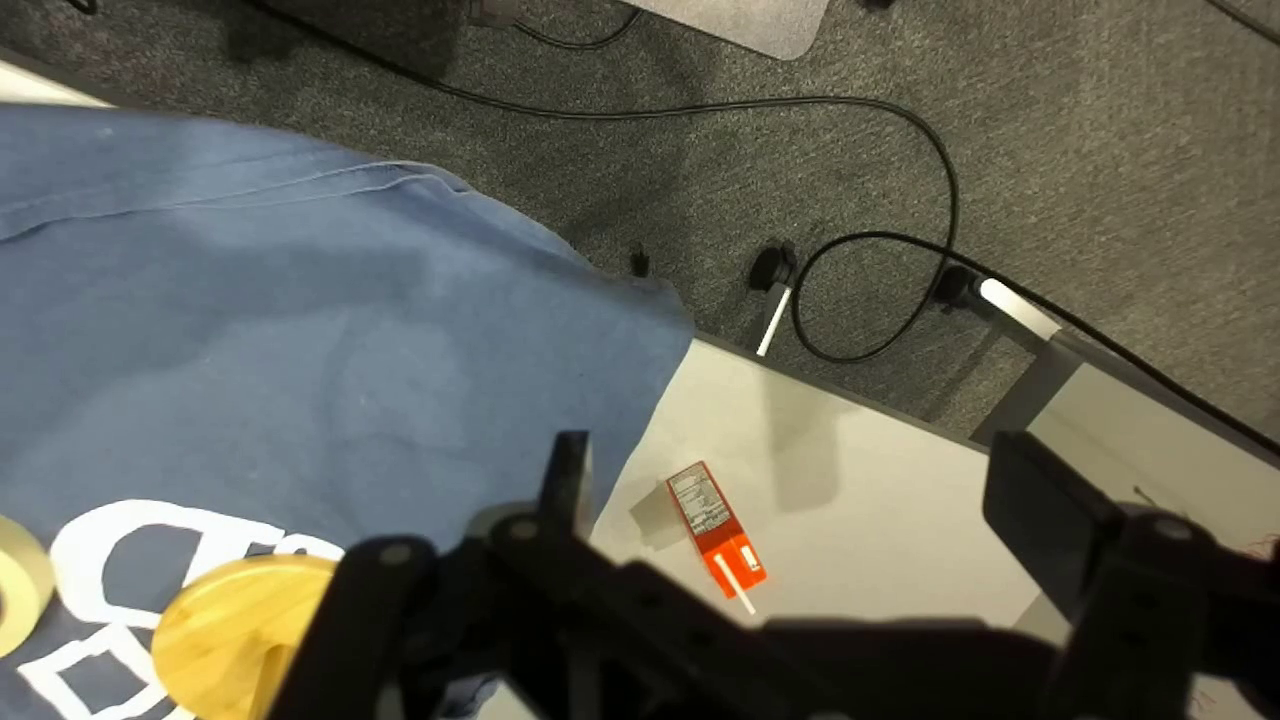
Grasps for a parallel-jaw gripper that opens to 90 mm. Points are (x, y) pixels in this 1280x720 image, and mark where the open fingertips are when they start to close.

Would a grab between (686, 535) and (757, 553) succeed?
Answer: No

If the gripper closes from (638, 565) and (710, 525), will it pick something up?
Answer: No

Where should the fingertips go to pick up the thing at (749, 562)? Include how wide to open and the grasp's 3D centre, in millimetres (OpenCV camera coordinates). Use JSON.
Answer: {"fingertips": [[696, 578], [766, 539]], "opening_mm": 54, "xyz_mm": [59, 133, 492]}

